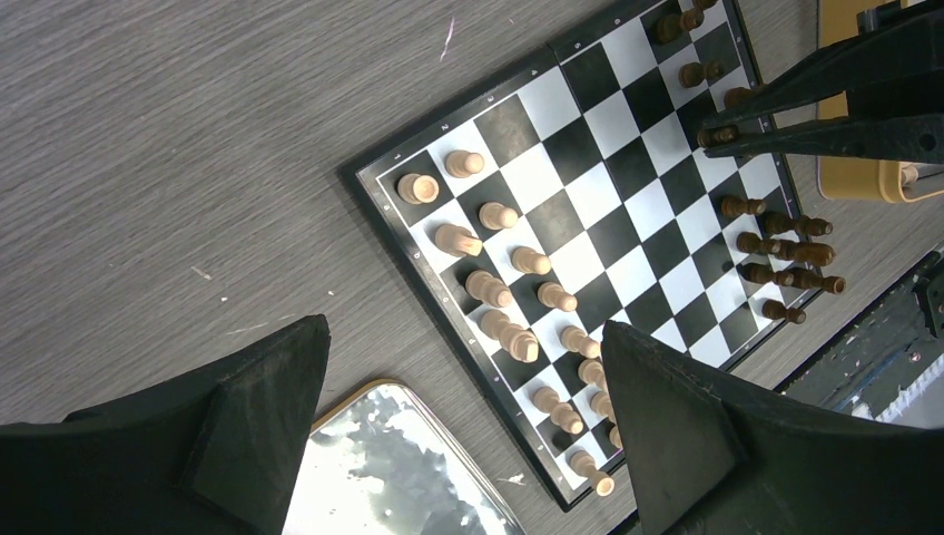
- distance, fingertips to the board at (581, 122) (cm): 19.4
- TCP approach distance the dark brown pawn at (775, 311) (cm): 12.8
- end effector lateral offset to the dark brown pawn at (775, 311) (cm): right: 23.7
